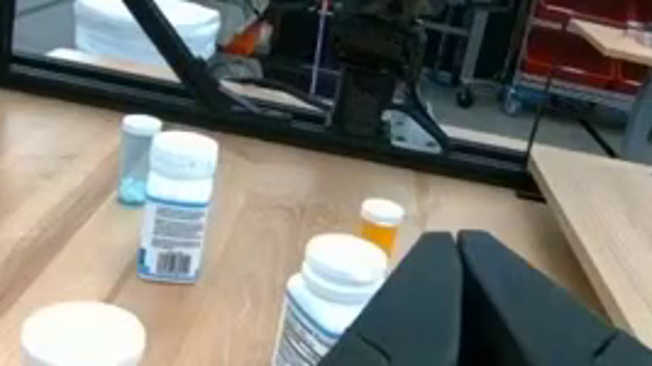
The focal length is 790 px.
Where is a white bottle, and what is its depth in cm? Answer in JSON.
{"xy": [340, 276], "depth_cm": 35.8}
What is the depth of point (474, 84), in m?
4.600
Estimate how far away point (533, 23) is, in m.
4.506
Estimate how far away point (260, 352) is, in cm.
42.7
